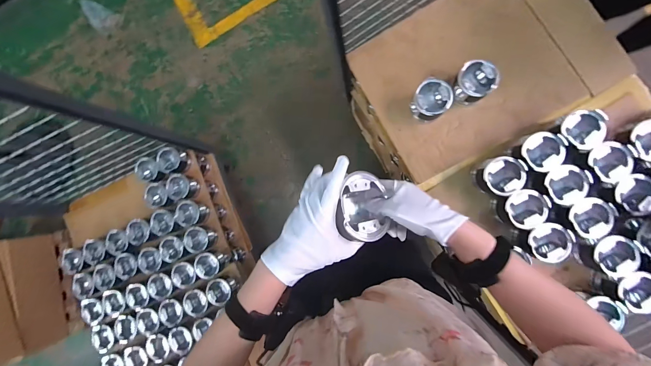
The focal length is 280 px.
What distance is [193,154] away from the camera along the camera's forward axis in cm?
122.3

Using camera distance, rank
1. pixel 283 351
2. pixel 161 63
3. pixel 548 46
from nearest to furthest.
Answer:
1. pixel 283 351
2. pixel 548 46
3. pixel 161 63

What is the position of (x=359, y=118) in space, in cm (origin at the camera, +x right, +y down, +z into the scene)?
(14.8, -28.0, 121.7)

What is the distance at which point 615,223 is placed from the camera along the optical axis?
698 mm

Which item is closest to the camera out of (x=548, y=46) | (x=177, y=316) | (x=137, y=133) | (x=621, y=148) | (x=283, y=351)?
(x=283, y=351)

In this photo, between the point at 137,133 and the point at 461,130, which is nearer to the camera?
the point at 461,130

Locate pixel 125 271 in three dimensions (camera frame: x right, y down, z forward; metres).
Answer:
(-0.821, 0.362, 1.155)

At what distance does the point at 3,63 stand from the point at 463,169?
250.2 centimetres

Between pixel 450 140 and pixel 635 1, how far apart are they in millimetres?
683

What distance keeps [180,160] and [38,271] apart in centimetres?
98.4

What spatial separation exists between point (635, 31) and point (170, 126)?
82.91 inches

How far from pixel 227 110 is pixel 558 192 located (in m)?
1.46

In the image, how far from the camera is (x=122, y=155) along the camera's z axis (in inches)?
43.27

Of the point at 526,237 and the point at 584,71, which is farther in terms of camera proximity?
the point at 584,71

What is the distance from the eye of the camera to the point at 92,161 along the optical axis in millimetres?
1036

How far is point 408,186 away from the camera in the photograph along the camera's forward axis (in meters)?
0.41

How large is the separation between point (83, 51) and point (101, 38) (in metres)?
0.34

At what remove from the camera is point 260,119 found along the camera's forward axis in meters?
1.51

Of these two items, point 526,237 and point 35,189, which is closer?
point 526,237

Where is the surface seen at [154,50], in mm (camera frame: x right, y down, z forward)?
(-977, -757, 1608)

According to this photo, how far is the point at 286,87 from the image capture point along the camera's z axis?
1481 millimetres

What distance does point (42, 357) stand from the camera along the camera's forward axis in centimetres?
160.1

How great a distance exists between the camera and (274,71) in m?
1.49
